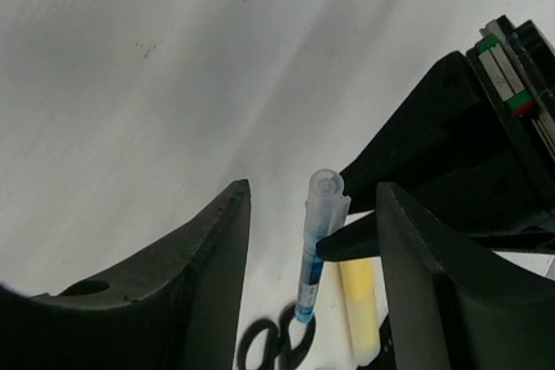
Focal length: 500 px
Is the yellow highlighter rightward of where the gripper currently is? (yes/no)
Yes
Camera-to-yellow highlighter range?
~13.4 inches
